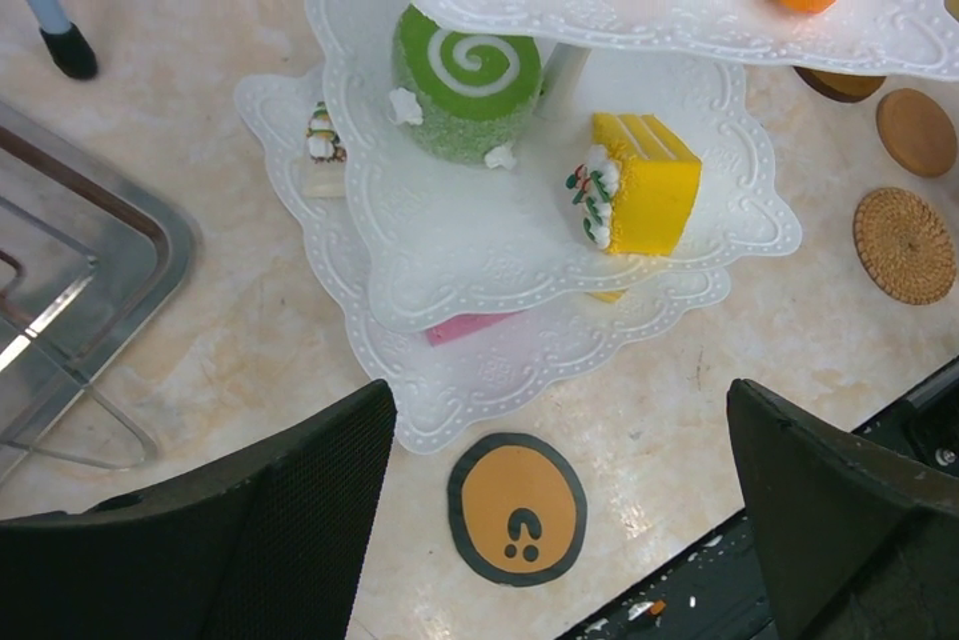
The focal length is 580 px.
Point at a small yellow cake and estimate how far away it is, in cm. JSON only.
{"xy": [636, 183], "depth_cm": 21.7}
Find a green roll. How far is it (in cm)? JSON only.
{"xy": [470, 74], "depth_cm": 22.0}
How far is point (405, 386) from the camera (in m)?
0.330
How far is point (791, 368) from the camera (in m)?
0.428
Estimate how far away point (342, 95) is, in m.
0.227
